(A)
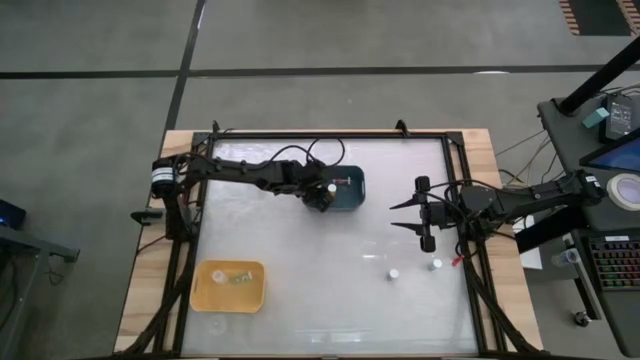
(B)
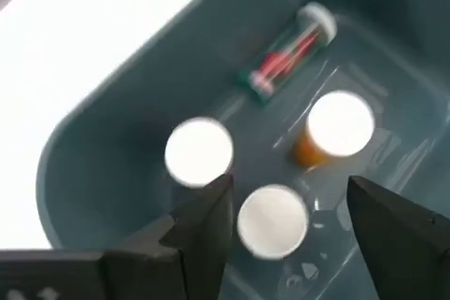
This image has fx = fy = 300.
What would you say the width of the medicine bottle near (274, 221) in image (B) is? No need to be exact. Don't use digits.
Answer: twenty-seven millimetres
